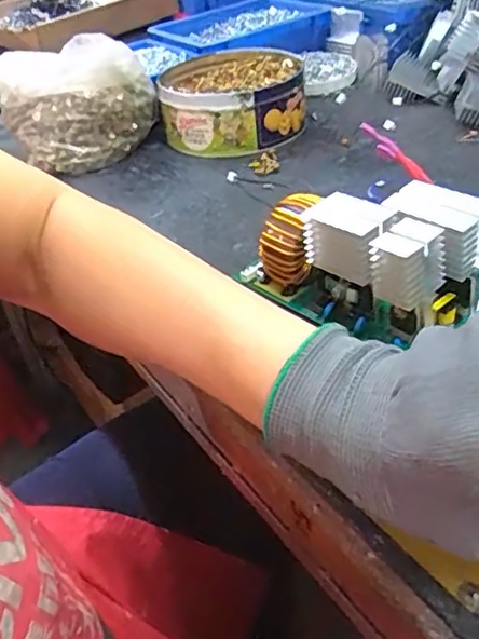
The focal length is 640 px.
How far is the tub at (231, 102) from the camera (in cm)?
67.4
